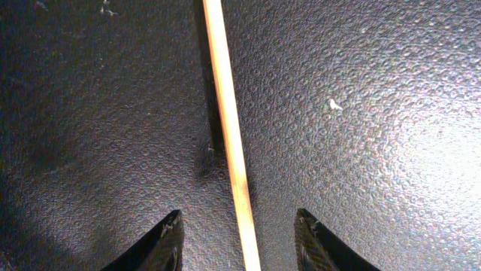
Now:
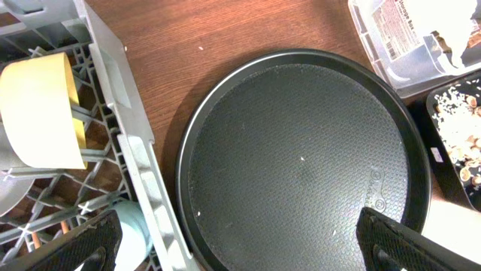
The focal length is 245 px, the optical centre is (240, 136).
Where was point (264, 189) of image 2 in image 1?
[210, 204]
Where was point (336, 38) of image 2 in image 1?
out of view
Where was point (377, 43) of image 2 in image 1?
out of view
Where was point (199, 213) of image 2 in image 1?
out of view
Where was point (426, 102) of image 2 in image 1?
out of view
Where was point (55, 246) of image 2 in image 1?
on the gripper
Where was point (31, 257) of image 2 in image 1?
on the gripper
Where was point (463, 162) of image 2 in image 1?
out of view
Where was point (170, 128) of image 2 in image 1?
out of view
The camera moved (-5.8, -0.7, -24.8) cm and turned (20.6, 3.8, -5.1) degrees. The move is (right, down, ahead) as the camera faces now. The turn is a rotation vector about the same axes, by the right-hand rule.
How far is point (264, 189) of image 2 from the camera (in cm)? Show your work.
In image 1: (210, 204)
Lens distortion: small
With the camera's turn undone = (210, 204) rotated by (-20.6, -3.8, 5.1) degrees = (174, 312)
Parallax in y = 312 − 189 = 123 px
Pixels from centre = 312 − 136 = 176 px
Depth = (focal length × move down − pixels from centre × move ahead) ÷ parallax = (245 × (-0.7) − 176 × (-24.8)) ÷ 123 = (-171.5 − (-4364.8)) ÷ 123 = 4193.3 ÷ 123 = 34.1 cm
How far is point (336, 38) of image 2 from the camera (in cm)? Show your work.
In image 1: out of view, so can't triangulate
Estimated depth ≈ 38.4 cm
